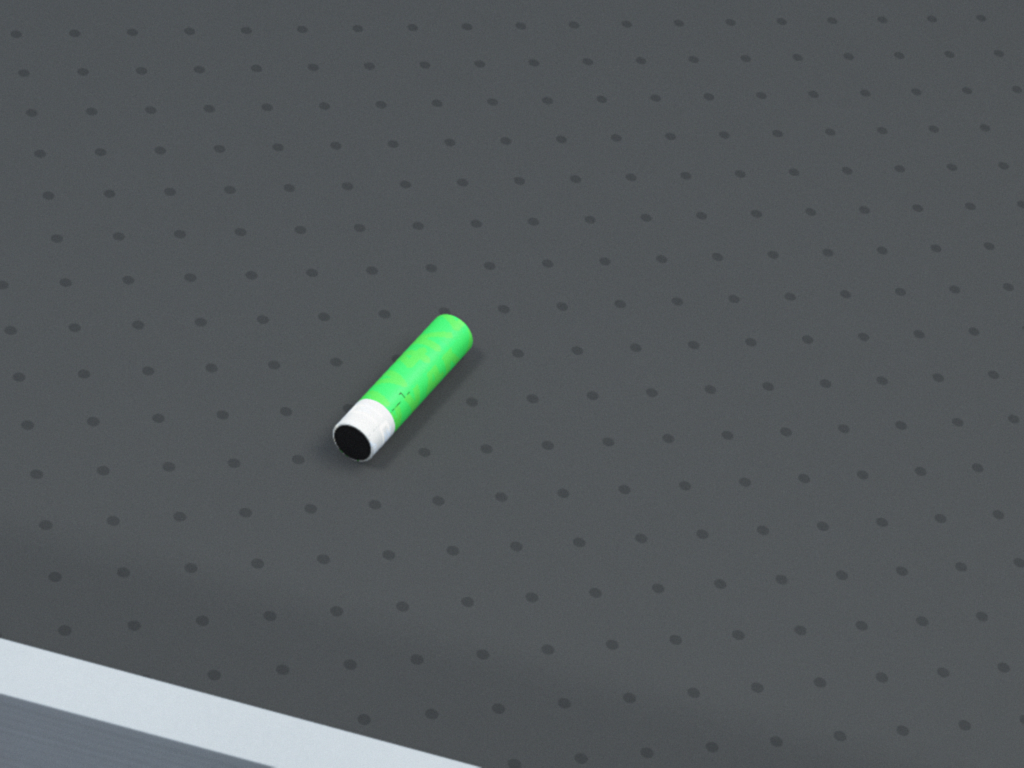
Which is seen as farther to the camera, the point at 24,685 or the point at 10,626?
the point at 10,626

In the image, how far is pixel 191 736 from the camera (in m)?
0.363

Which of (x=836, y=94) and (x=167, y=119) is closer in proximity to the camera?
(x=167, y=119)

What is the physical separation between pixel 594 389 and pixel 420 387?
45mm

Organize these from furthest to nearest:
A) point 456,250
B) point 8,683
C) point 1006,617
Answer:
point 456,250 → point 1006,617 → point 8,683

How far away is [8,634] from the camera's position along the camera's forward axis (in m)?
0.648

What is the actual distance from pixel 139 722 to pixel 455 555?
0.323m

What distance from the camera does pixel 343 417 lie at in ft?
2.285

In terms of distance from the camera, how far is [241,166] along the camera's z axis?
758 mm

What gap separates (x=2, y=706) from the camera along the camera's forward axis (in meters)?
0.364

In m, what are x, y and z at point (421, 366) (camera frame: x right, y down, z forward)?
(-0.020, -0.004, 0.708)

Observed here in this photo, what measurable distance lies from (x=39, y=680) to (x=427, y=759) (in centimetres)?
4.6

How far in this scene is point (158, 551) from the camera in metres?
0.670

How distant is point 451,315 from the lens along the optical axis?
2.363 ft

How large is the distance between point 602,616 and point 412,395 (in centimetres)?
6.7

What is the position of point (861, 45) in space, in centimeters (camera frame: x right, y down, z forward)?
(9.2, -8.9, 83.3)

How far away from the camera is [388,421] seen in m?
0.696
